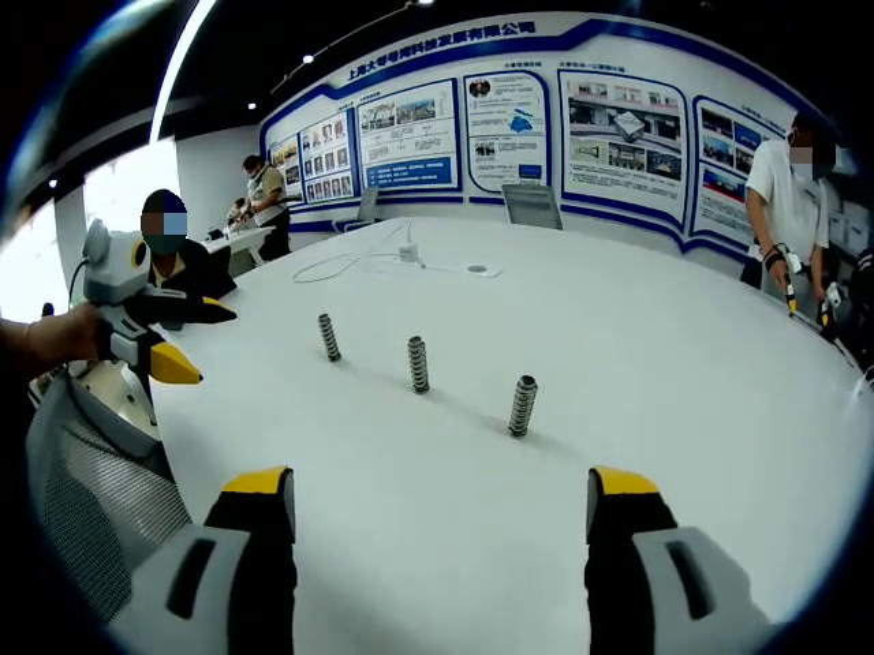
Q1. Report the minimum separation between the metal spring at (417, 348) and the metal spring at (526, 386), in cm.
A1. 8.6 cm

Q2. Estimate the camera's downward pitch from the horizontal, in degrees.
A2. 30°

